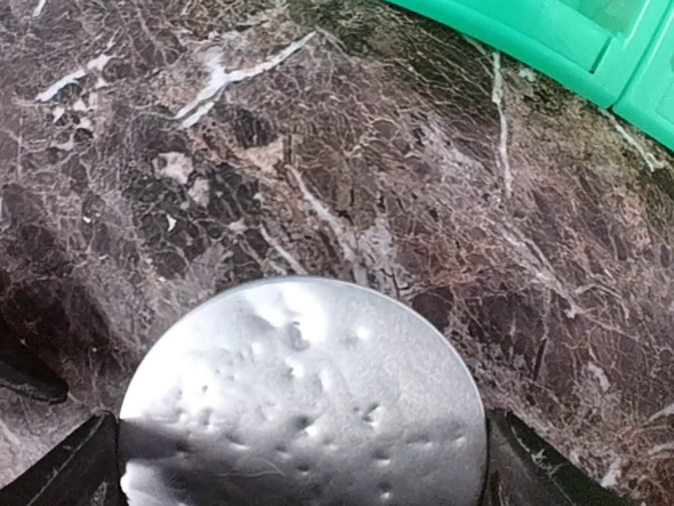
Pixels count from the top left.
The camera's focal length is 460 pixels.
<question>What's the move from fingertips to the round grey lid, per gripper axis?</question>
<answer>Right: 0.0 centimetres, up: 1.4 centimetres and forward: 0.0 centimetres</answer>
